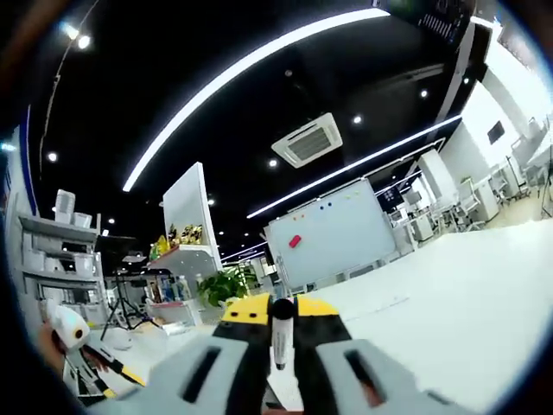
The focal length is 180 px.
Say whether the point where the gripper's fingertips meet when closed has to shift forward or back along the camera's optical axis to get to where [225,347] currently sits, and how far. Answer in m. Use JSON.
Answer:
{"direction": "back", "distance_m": 0.079}

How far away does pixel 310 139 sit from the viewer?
8.159 feet

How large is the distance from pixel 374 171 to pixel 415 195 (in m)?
2.167

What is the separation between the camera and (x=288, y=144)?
95.79 inches

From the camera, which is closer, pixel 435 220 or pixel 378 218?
pixel 378 218

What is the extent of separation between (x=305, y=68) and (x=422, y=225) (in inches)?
197.82

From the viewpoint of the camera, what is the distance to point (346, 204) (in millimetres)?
1317

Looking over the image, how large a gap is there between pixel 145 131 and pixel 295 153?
225.9cm

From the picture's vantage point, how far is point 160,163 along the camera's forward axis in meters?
2.378

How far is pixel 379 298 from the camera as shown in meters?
0.482

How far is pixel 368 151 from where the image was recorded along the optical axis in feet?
12.357

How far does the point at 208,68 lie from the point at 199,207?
1.520m

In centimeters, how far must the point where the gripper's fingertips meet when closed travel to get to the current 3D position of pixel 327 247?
126.3

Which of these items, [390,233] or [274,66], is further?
[274,66]

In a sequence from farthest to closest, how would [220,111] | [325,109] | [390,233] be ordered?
[325,109]
[220,111]
[390,233]

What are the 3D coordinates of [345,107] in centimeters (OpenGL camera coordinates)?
(94.7, 161.0, -249.2)

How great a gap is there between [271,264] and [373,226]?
4.604 metres

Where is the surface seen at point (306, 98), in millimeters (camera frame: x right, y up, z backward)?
(284, 1532, -2221)

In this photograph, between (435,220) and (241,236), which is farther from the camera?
(241,236)

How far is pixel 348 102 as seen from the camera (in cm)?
240.5

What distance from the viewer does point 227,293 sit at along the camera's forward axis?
0.871 metres

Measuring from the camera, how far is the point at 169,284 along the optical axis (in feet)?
3.808

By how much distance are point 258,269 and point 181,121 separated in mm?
4834

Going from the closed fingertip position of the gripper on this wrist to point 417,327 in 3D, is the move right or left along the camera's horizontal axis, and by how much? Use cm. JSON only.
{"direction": "right", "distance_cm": 24.1}

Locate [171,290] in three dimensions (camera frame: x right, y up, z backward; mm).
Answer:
(-915, -663, -1132)

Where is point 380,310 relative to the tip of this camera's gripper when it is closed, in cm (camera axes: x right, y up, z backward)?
(24.7, -22.5, -26.2)

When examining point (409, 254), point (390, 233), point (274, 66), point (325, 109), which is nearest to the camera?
point (409, 254)
